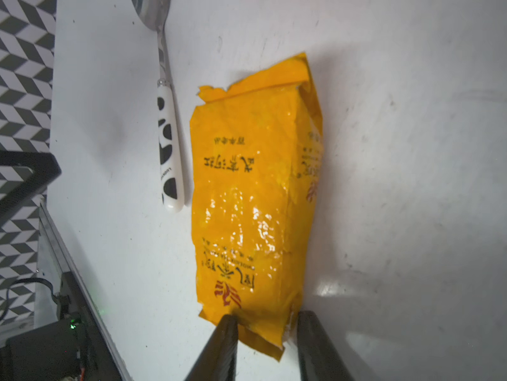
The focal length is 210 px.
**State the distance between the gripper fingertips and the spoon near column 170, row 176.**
9.0 centimetres

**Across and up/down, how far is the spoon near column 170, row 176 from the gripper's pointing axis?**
5.2 centimetres to the left; 3.6 centimetres up

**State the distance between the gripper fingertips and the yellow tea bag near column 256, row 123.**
7.7 centimetres

